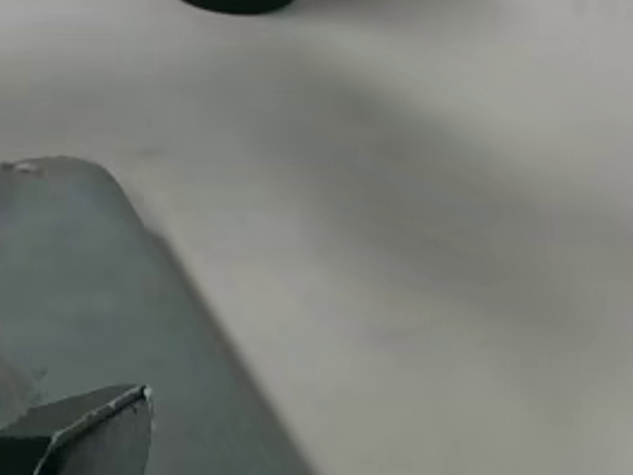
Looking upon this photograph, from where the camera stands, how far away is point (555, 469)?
0.706 feet

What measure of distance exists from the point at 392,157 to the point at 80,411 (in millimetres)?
235

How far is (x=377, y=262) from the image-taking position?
0.27 meters

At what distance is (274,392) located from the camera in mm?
226

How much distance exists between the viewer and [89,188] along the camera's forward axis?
251 millimetres

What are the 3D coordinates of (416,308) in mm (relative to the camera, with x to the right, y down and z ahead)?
(27, 19, 254)

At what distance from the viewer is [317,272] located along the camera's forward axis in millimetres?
262

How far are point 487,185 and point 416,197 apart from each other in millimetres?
27

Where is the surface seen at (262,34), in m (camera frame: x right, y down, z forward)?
(-0.021, -0.079, 0.376)

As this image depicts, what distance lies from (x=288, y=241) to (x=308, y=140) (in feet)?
0.18

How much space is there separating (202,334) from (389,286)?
66 mm

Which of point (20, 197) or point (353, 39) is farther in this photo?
point (353, 39)

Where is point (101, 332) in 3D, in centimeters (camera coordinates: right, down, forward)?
(-4.8, 2.1, 20.9)

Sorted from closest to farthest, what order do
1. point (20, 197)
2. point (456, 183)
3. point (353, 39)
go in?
point (20, 197), point (456, 183), point (353, 39)

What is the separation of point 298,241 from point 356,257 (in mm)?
17

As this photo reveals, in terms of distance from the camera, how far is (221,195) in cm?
28.6

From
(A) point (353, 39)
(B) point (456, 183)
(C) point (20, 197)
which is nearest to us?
(C) point (20, 197)

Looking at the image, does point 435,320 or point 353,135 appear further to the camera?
point 353,135

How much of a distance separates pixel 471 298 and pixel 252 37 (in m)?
0.16

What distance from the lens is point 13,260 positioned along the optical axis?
8.84 inches

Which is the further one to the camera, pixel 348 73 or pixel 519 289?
pixel 348 73

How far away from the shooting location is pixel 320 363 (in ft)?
0.77

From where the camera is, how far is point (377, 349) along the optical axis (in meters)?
0.24
